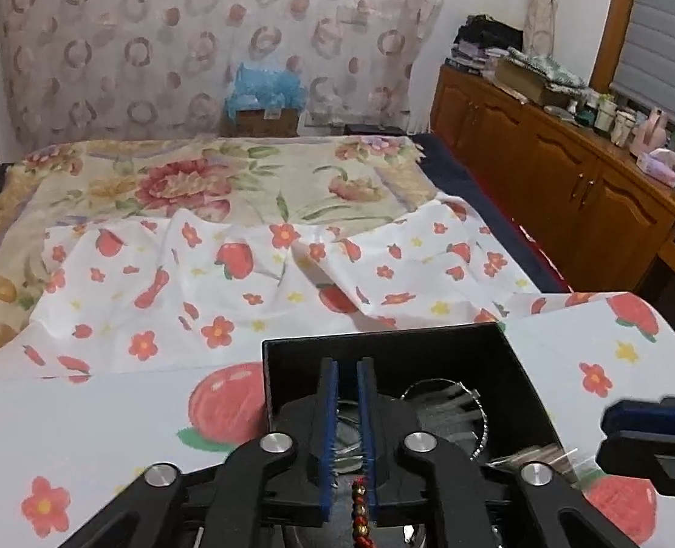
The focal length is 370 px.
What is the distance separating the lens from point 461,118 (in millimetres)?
1826

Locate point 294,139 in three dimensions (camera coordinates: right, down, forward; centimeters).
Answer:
(-14.4, -44.5, 117.8)

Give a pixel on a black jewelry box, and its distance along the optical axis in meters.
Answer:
(488,344), 0.195 meters

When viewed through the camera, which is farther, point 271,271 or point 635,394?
point 271,271

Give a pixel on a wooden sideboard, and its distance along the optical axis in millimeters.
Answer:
(592,192), 1135 millimeters

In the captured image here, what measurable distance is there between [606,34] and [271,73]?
170.4cm

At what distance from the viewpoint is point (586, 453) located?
0.190 metres

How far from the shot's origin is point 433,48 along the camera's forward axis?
179.3 centimetres

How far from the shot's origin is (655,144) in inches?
38.68

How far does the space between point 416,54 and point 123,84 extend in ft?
5.039

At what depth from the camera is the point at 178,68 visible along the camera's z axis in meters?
1.492

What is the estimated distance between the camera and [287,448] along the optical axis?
77 mm

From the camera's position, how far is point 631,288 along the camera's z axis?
1017 mm

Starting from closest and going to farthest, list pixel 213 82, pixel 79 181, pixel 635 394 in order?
pixel 635 394 → pixel 79 181 → pixel 213 82

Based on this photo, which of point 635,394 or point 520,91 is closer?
point 635,394

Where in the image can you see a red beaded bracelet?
(363, 528)

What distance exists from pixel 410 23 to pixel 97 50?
62.24 inches

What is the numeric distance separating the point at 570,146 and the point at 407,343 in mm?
1443

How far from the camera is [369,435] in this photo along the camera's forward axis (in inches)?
3.29

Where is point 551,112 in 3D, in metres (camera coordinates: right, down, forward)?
(0.907, -0.693, 1.293)
